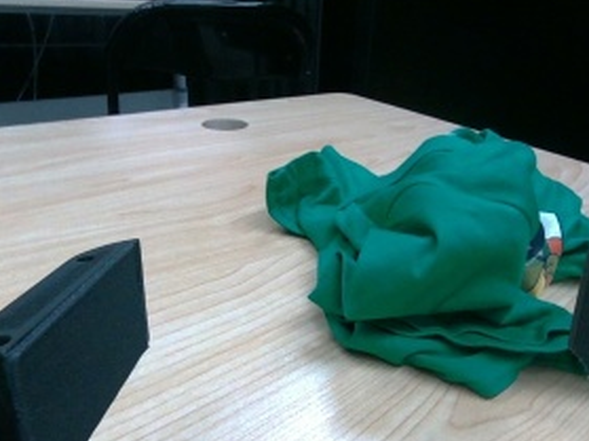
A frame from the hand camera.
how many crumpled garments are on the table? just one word one
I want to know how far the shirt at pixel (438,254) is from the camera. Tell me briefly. Depth: 6.2 in.
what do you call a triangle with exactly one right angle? a right triangle
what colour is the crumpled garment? it's green.
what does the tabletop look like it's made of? it looks like light wood or a wood-look laminate.
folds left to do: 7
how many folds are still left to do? 7 folds
